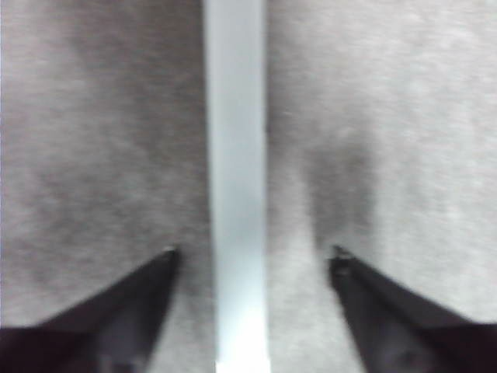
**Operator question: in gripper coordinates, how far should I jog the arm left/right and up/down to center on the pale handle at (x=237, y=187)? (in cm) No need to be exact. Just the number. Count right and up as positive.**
-1, 3

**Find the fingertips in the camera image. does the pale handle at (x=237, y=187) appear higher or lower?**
Higher.

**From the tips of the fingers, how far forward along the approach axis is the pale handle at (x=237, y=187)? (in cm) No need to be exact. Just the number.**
1

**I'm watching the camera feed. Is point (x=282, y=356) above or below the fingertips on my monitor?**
Below.

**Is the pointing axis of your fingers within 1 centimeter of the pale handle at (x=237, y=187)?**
No.

